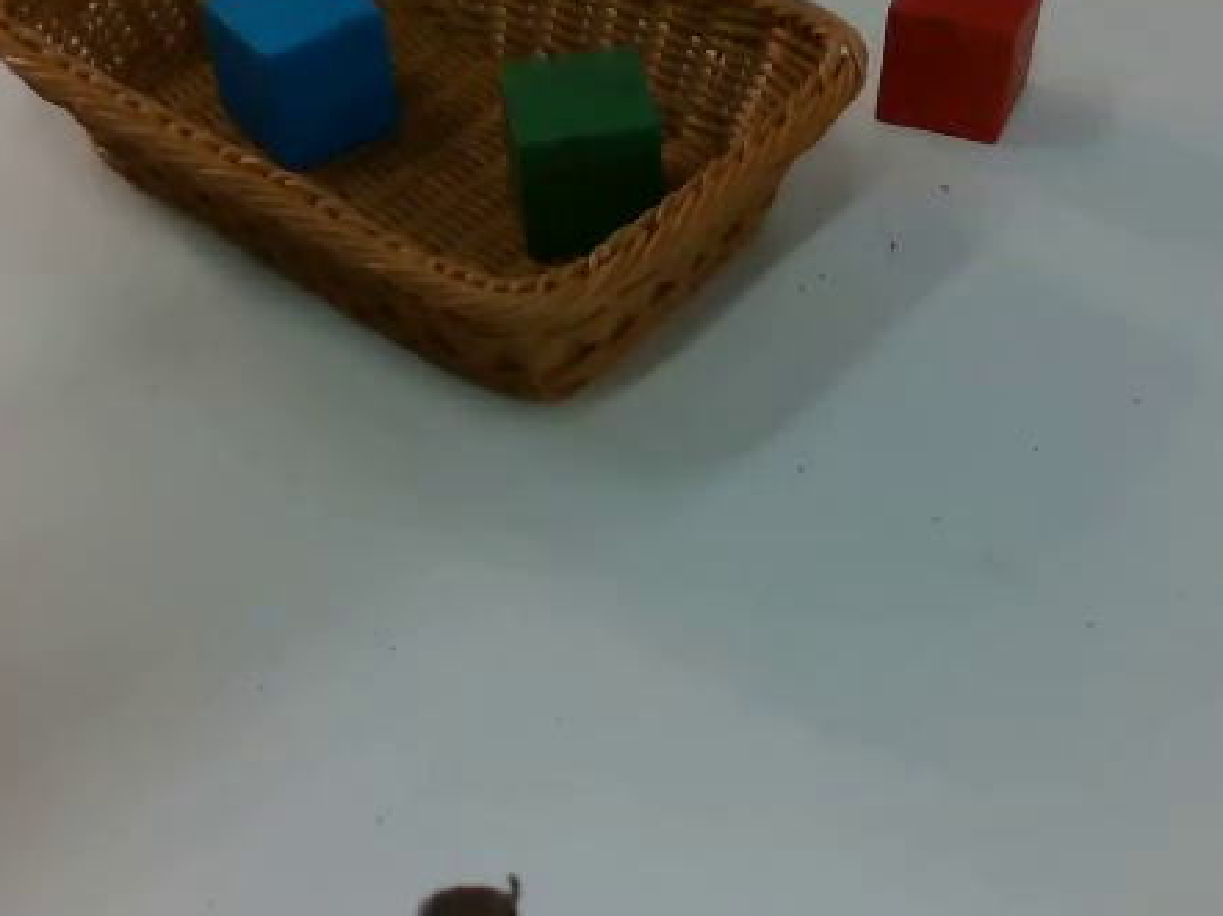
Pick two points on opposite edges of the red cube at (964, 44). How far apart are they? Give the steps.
Actual size ≈ 5.5 cm
Opposite edges: (886, 29), (1030, 57)
Size in pixels = √((1030 − 886)² + (57 − 29)²) = 147 px
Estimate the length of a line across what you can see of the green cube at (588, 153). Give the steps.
Actual size ≈ 5.0 cm
Opposite edges: (514, 164), (661, 143)
Size in pixels = √((661 − 514)² + (164 − 143)²) = 148 px
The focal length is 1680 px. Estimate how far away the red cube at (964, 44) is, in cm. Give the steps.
Distance from the camera = focal length × actual size / size in pixels = 1680 × 5.5 / 147 = 62.9 cm
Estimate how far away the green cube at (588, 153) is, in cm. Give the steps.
Distance from the camera = focal length × actual size / size in pixels = 1680 × 5.0 / 148 = 56.8 cm
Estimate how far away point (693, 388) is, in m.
0.566
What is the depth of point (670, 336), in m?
0.584
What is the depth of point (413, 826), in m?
0.455
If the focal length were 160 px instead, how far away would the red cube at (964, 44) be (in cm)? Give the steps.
Distance from the camera = focal length × actual size / size in pixels = 160 × 5.5 / 147 = 6.0 cm
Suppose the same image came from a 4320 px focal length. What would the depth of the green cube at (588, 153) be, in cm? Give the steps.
Distance from the camera = focal length × actual size / size in pixels = 4320 × 5.0 / 148 = 145.9 cm
